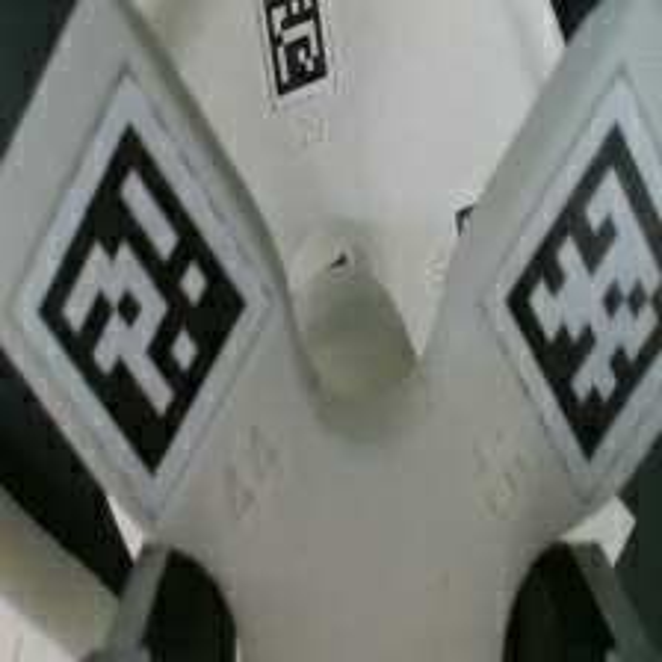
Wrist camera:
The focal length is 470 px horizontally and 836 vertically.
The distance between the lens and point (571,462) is 6.9 cm.
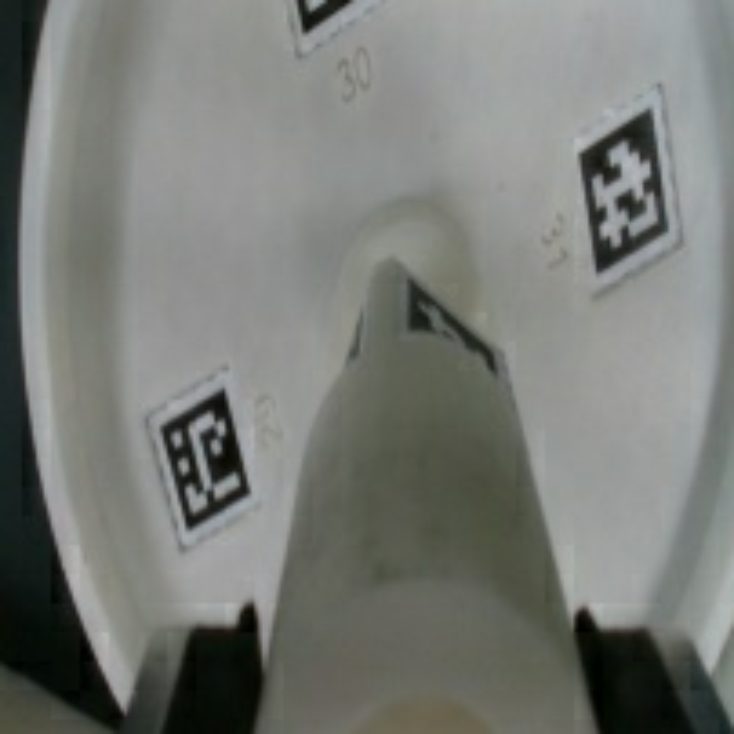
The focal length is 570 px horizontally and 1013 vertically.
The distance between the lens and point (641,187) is 15.3 cm.
